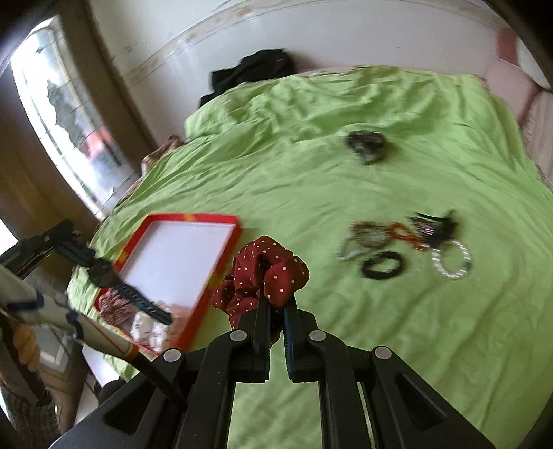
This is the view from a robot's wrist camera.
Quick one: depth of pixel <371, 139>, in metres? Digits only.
0.390
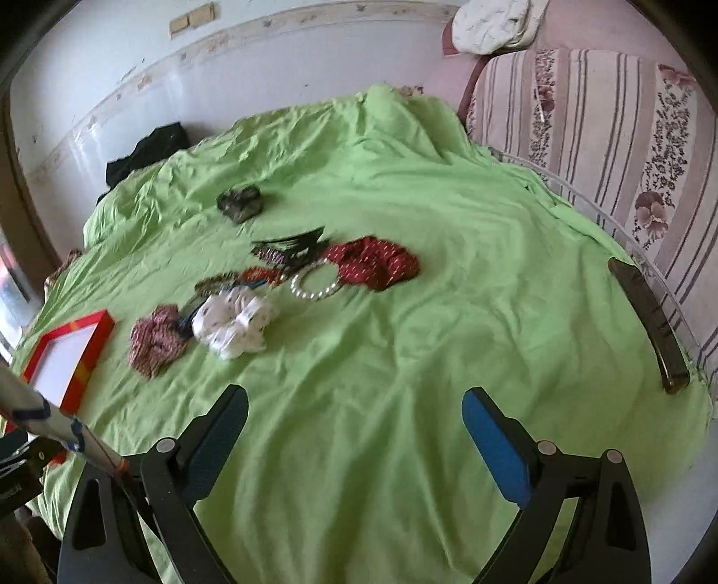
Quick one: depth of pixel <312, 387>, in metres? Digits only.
0.203
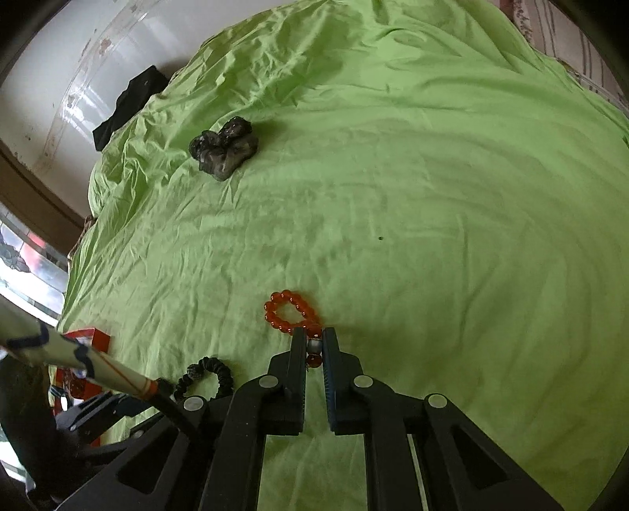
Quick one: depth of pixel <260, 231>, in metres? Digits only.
0.208
